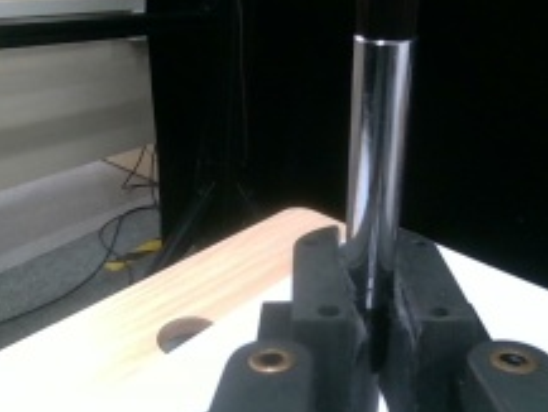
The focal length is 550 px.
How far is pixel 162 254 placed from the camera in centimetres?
155.8

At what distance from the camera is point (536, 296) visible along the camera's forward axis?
0.47 m

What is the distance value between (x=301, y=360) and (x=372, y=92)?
0.04 metres

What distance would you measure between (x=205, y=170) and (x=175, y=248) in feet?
0.77

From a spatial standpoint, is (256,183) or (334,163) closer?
(334,163)

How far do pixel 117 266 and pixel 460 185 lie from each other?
3.613ft

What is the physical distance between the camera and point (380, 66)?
76mm

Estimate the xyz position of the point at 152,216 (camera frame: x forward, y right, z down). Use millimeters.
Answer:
(2036, -438, 40)

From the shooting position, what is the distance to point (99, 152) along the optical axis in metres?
1.71

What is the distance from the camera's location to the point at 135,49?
169.1 centimetres

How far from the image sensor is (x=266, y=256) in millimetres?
535

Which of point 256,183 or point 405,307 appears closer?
point 405,307

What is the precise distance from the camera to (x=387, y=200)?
3.29 inches

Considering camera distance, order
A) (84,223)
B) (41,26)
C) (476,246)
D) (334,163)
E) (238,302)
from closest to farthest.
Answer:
(238,302)
(41,26)
(476,246)
(334,163)
(84,223)

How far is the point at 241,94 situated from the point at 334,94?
284mm

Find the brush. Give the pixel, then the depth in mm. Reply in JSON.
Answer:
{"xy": [380, 152], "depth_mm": 80}

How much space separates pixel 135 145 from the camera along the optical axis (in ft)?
5.96

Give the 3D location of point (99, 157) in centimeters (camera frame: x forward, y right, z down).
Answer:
(171.6, -52.7, -14.3)
